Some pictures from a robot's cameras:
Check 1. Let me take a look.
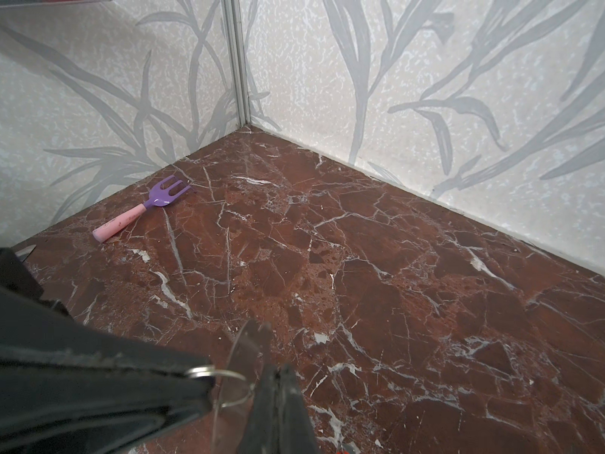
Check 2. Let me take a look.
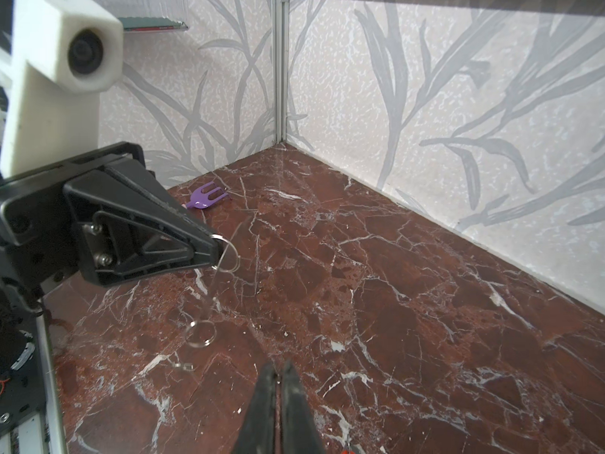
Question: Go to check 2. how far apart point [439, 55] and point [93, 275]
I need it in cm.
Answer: Roughly 62.7 centimetres.

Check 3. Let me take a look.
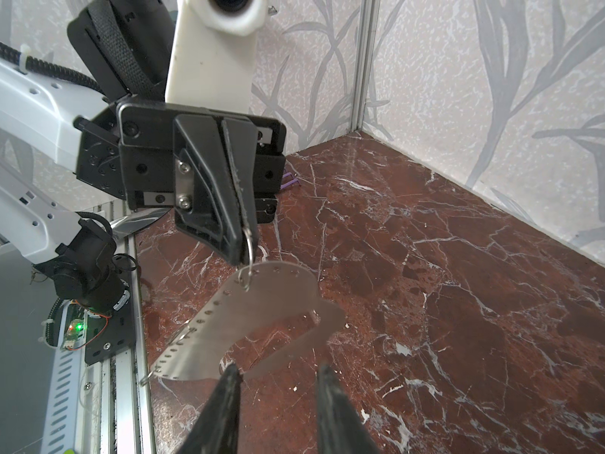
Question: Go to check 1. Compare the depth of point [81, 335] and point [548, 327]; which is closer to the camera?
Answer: Point [81, 335].

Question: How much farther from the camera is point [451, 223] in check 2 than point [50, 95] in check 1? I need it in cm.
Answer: 17.7 centimetres.

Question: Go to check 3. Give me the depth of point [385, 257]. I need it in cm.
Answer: Roughly 49.0 centimetres.

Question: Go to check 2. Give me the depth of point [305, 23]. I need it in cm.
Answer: Roughly 67.4 centimetres.

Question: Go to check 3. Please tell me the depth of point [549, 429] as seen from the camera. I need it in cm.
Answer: Roughly 32.0 centimetres.

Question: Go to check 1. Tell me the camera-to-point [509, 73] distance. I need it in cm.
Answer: Roughly 43.3 centimetres.

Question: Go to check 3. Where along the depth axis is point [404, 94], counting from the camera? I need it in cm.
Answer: Roughly 71.6 centimetres.

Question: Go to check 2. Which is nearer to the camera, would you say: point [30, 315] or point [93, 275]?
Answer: Point [93, 275].

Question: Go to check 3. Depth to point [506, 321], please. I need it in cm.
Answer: Roughly 40.7 centimetres.

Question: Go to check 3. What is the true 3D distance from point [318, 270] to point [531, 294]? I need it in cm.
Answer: Roughly 32.7 centimetres.

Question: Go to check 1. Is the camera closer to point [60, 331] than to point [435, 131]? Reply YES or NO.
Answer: YES.

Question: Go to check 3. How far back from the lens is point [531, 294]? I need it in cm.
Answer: Roughly 43.8 centimetres.

